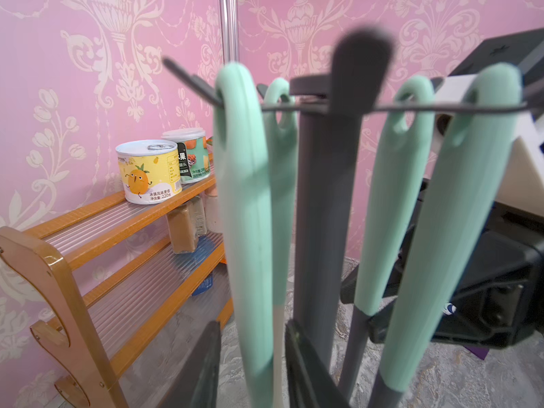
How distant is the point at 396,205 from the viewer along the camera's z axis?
9.4 cm

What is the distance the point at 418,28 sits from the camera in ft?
1.601

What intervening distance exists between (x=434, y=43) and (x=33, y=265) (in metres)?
0.707

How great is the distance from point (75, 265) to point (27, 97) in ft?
0.850

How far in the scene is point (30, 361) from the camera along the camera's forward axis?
0.320 metres

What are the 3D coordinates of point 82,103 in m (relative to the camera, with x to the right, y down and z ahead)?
(-0.297, -0.148, 0.333)

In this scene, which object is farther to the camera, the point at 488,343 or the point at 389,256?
the point at 488,343

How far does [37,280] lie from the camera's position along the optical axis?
0.184 m

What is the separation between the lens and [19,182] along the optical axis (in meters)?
0.279

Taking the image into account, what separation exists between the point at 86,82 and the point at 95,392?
39.8cm

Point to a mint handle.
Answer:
(244, 211)

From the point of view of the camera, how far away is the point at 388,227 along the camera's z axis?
0.324 feet

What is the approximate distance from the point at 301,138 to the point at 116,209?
0.292 meters

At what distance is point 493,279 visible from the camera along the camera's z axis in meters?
0.118

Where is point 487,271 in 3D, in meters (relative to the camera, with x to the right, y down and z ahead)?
(0.101, 0.030, 0.117)

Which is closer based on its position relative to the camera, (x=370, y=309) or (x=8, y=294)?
(x=370, y=309)

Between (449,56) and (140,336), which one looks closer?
(140,336)

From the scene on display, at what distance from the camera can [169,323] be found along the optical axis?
466mm
